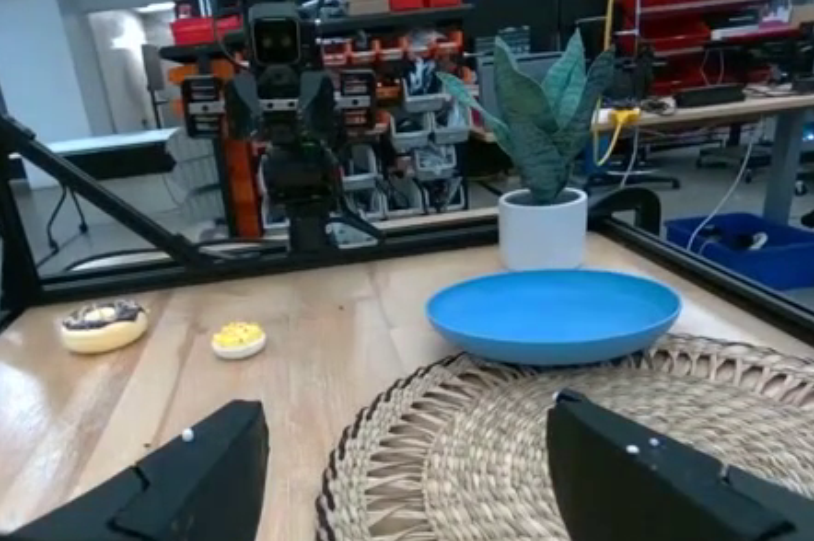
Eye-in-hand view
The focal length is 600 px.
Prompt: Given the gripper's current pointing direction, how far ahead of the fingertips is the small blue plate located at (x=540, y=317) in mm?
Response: Approximately 387mm.

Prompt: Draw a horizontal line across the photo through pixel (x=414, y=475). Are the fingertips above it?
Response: Yes.

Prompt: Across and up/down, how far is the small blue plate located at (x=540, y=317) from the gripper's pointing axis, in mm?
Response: Right by 154mm, down by 129mm.

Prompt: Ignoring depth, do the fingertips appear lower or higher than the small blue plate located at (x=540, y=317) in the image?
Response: Lower.

